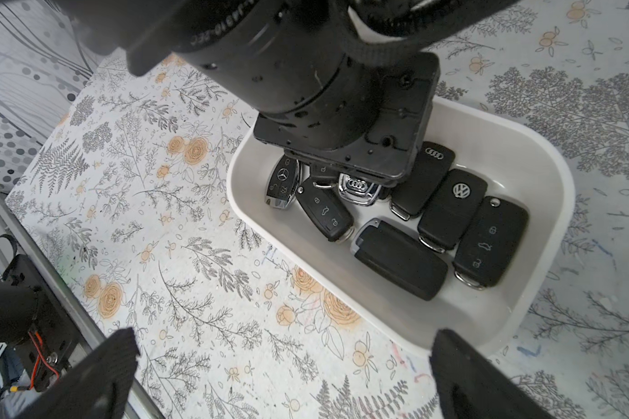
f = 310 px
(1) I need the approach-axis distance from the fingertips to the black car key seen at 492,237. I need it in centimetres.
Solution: For the fingertips to be even with the black car key seen at 492,237, the arm must advance 12.7 cm.
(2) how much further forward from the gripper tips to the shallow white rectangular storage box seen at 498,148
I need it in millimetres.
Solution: Looking down the gripper's axis, the fingertips are behind the shallow white rectangular storage box seen at 498,148 by 157 mm.
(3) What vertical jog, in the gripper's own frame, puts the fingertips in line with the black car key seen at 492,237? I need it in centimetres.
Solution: In the end effector's frame, the vertical correction needed to align with the black car key seen at 492,237 is 5.8 cm down.
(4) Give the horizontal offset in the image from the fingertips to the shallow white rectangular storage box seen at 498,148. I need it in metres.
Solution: The off-center distance of the shallow white rectangular storage box seen at 498,148 from the gripper centerline is 0.164 m to the right.
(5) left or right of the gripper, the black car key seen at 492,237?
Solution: With respect to the fingers, the black car key seen at 492,237 is located on the right.
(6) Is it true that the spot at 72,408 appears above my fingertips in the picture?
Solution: No.
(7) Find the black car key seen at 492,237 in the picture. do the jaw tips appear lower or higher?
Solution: The jaw tips are lower in the picture.
